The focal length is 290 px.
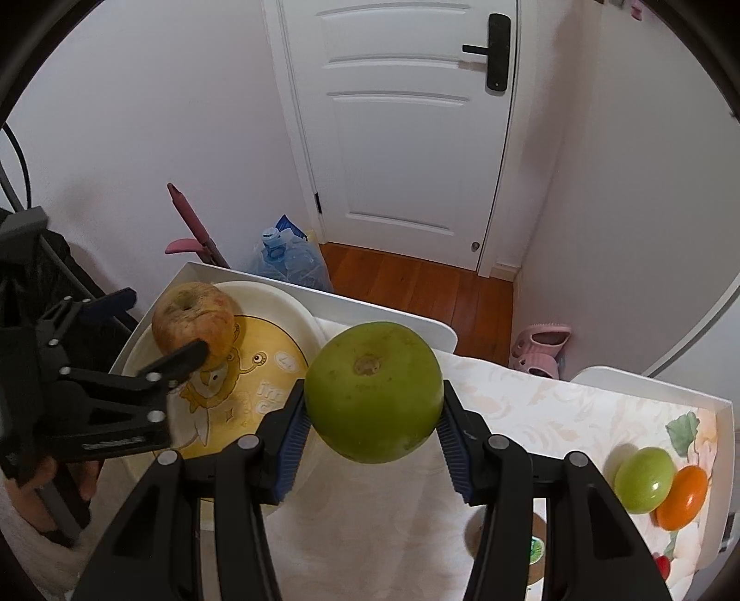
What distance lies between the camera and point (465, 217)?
40.70 inches

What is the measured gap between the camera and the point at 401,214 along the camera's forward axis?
3.734ft

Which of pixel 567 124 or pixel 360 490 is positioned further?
pixel 567 124

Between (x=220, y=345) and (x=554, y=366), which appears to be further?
(x=554, y=366)

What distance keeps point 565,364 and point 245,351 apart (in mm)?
613

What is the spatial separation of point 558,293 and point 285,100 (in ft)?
3.680

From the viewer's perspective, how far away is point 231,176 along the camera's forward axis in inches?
29.73

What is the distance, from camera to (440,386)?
0.287ft

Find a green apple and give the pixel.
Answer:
(373, 392)

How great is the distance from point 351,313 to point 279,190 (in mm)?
1008

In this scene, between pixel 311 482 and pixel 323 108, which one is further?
pixel 323 108

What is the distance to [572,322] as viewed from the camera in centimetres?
52.3

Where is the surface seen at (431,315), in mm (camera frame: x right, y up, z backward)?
(244, -4, -1126)

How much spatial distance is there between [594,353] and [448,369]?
0.402m

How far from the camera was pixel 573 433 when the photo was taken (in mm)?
162

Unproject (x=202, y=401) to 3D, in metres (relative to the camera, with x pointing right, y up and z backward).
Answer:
(-0.136, -0.071, -0.194)

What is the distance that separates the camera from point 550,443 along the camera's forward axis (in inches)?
6.36

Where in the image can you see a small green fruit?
(644, 480)

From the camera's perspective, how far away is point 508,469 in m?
0.058
